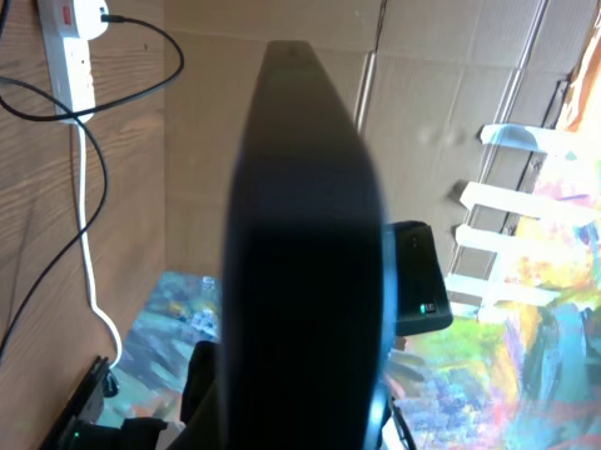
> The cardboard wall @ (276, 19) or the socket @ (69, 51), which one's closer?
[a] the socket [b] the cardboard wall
a
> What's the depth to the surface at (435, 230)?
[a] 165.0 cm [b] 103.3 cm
b
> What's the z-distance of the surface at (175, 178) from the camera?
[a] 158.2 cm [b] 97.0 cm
b
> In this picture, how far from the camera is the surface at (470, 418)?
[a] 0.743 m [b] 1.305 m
b
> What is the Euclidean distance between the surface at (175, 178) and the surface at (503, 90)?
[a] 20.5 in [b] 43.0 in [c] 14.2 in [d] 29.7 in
d
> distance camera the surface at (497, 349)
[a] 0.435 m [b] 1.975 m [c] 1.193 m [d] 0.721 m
c
